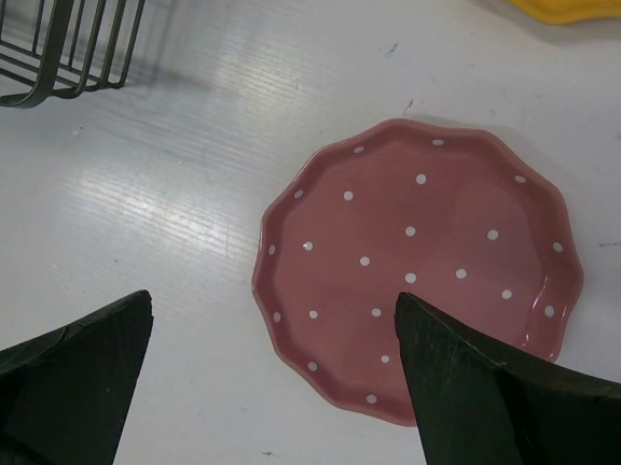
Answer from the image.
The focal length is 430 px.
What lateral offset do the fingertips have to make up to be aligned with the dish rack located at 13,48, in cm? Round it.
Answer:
19 centimeters left.
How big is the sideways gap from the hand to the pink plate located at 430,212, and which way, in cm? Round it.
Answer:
10 centimeters right.
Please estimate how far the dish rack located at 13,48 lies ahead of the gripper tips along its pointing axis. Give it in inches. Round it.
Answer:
~9 inches.
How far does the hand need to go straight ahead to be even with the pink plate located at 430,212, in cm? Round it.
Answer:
~11 centimeters.
